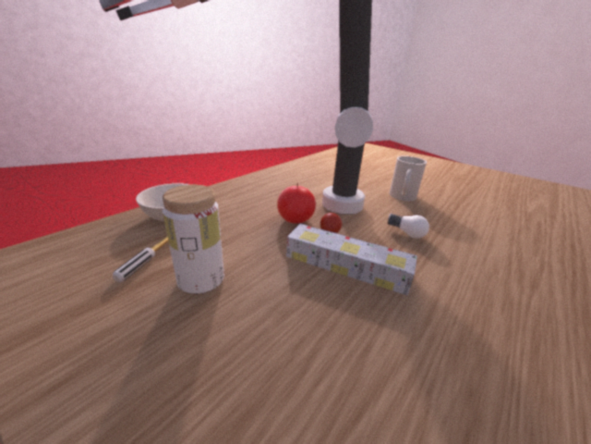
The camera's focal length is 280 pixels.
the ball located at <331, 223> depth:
518 millimeters
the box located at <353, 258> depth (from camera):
419 millimeters
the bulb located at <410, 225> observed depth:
532 millimeters
